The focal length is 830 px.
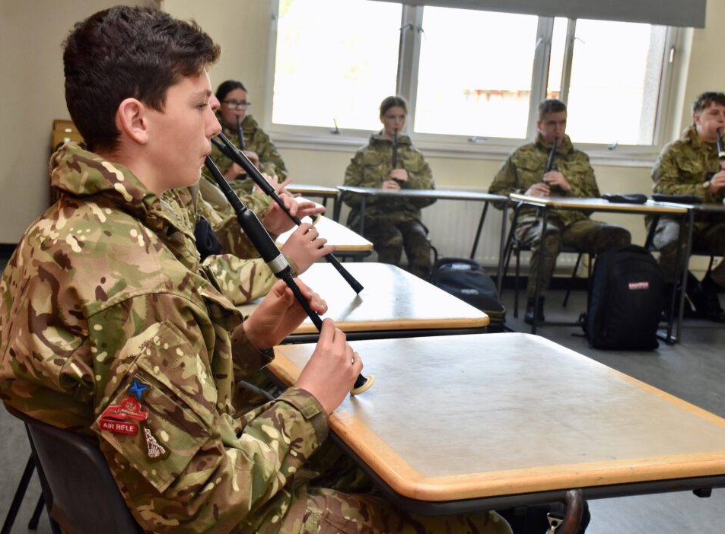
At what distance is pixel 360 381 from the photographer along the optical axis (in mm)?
1156

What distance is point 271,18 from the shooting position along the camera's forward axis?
17.3ft

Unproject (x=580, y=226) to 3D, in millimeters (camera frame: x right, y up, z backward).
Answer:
(1269, 237, -4808)

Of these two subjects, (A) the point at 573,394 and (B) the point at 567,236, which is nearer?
(A) the point at 573,394

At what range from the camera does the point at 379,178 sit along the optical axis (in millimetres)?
5071

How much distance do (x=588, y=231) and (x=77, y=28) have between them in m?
4.10

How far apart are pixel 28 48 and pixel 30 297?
495 centimetres

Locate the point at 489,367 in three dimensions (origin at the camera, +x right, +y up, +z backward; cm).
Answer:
(20, -16, -131)

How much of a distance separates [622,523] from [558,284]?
12.4 ft

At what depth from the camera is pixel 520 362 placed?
1.35 m

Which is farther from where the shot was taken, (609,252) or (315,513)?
(609,252)

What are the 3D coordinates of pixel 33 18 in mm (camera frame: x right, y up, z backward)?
(-2061, 1557, -5212)

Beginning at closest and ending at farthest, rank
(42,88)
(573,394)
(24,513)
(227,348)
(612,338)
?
(227,348) < (573,394) < (24,513) < (612,338) < (42,88)

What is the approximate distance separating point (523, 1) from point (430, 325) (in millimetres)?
4272

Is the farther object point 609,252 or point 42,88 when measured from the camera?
point 42,88

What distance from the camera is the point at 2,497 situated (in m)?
2.16

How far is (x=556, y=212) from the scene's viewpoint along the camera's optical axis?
4888mm

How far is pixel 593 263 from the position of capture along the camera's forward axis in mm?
5877

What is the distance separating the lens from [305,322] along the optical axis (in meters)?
1.58

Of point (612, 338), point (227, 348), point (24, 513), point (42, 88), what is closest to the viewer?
point (227, 348)

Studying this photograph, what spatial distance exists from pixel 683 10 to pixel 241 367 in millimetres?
5290

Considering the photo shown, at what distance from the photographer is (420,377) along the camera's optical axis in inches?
48.7

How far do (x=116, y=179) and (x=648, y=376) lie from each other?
3.21 m
